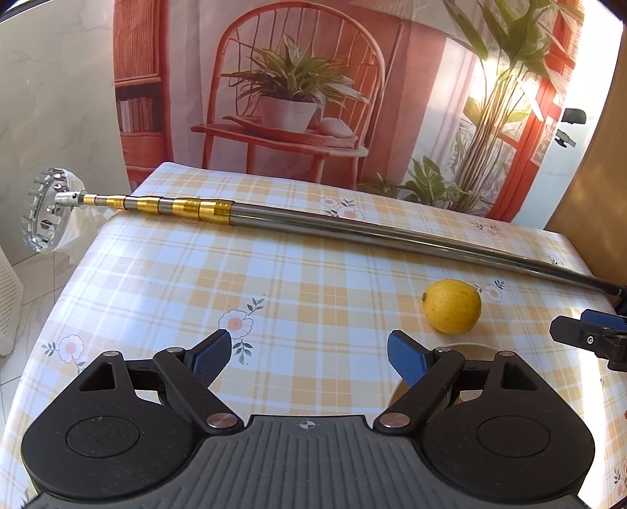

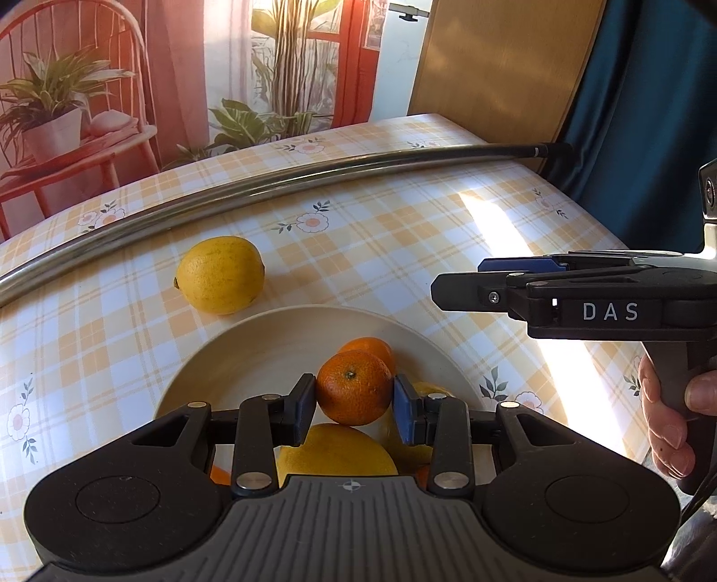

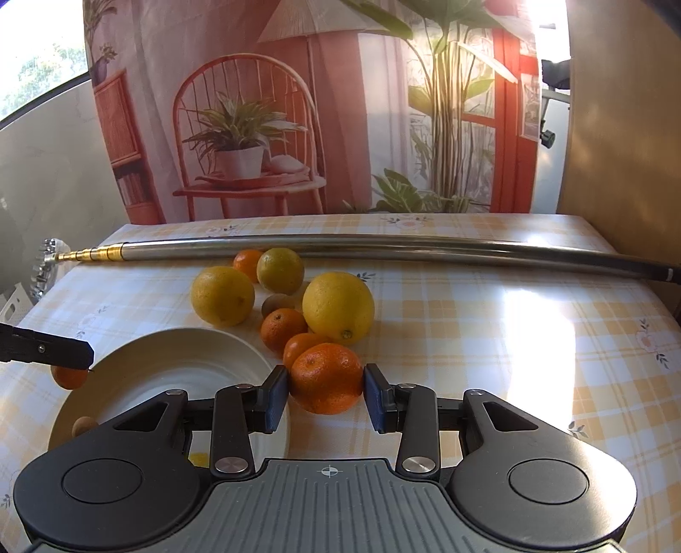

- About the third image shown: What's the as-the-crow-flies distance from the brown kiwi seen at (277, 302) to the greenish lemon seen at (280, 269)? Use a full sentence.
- A string stretched from the brown kiwi seen at (277, 302) to the greenish lemon seen at (280, 269) would measure 1.4 in.
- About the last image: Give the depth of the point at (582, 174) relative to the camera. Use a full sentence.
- The point at (582, 174) appears at a camera distance of 15.3 in.
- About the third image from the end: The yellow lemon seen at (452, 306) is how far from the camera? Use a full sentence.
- The distance between the lens and the yellow lemon seen at (452, 306) is 9.9 in.
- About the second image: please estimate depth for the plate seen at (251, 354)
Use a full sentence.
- The camera depth at the plate seen at (251, 354) is 8.0 in.
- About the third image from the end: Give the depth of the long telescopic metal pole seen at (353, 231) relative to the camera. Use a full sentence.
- The depth of the long telescopic metal pole seen at (353, 231) is 13.5 in.
